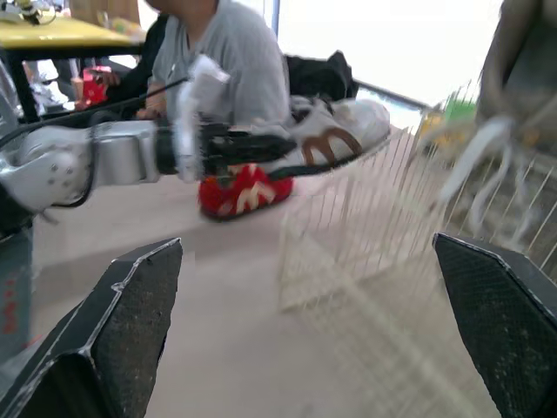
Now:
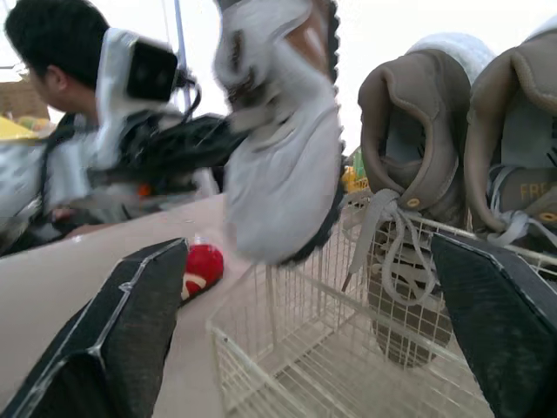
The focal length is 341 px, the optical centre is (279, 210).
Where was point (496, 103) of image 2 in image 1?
out of view
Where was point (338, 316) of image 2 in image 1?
[400, 254]
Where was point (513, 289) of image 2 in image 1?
on the gripper
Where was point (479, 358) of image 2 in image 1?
on the gripper
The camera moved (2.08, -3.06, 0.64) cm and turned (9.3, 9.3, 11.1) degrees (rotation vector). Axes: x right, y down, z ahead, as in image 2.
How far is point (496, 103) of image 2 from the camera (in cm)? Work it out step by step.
In image 1: out of view, so can't triangulate
Estimated depth: about 18.6 cm
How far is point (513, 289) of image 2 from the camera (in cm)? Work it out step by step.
In image 1: it moves with the camera, so can't triangulate
Estimated depth: about 6.6 cm
